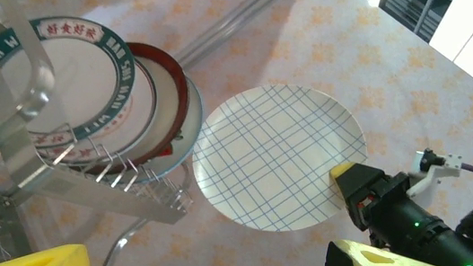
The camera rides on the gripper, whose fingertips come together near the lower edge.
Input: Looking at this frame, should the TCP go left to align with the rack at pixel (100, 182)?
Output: Yes
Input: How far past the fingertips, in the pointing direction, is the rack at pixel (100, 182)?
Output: 22.7 centimetres
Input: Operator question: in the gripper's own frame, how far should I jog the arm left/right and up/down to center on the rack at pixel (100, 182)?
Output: Left: 10.9 centimetres / down: 13.2 centimetres
